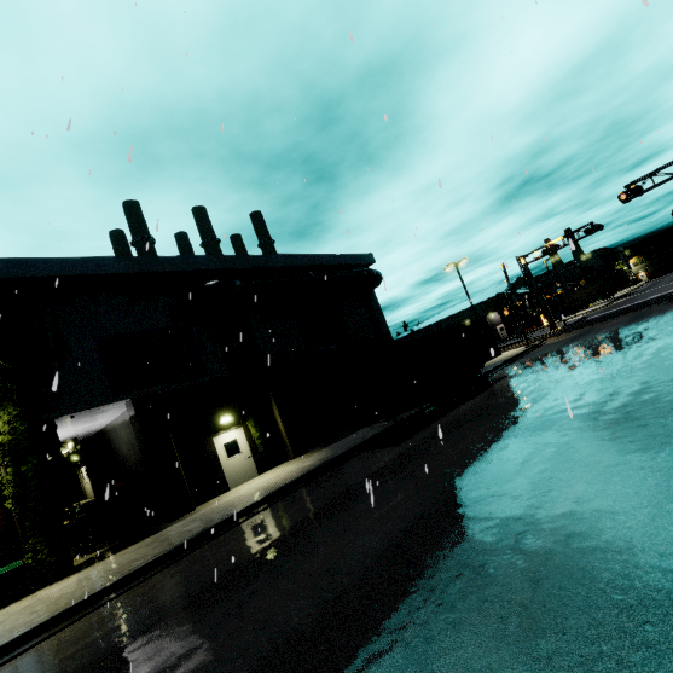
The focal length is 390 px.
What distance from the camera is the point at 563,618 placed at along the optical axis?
11.5 ft

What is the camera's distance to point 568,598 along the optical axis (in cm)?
372

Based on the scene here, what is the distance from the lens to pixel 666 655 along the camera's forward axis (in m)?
2.79

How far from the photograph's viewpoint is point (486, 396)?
56.8ft

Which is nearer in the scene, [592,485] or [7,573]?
[592,485]

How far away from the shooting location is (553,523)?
5114 mm

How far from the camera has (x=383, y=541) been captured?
21.7 feet

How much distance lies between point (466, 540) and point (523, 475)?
2.24 meters

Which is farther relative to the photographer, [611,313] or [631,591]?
[611,313]

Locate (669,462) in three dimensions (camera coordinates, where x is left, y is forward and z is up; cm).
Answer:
(-496, 551, -188)

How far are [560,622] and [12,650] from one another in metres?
10.7

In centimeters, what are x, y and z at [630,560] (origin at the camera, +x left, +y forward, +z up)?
(-309, 390, -235)

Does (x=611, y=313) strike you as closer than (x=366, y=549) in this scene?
No

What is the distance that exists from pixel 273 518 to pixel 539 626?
27.7 feet

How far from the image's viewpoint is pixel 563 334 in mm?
34035

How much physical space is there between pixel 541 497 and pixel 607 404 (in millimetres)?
4994

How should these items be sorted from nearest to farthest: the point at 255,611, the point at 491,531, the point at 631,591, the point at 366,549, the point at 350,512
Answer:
the point at 631,591, the point at 491,531, the point at 255,611, the point at 366,549, the point at 350,512

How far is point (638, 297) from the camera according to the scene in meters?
46.6

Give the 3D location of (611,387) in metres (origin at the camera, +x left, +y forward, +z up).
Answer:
(-7.94, 10.78, -1.48)

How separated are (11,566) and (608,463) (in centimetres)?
1625

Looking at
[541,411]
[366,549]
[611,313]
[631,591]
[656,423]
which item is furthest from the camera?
[611,313]

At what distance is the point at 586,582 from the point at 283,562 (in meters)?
5.42

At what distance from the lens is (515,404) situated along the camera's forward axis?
44.2ft
